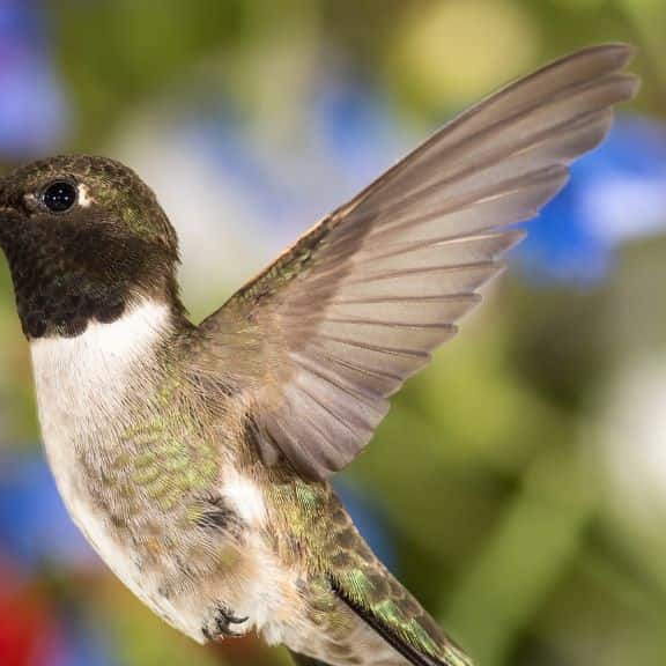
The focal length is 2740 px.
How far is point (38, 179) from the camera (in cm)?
20.8
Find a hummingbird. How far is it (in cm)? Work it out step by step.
Position in the image: (276, 391)
Edges: (263, 634), (325, 217)
Apparent size = sqrt((325 - 263)^2 + (634 - 217)^2) = 422 px
Actual size: about 3.4 cm
Depth = focal length * actual size / apparent size = 2740 * 3.4 / 422 = 22.1 cm
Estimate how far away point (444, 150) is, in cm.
21.3
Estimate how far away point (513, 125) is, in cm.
20.2
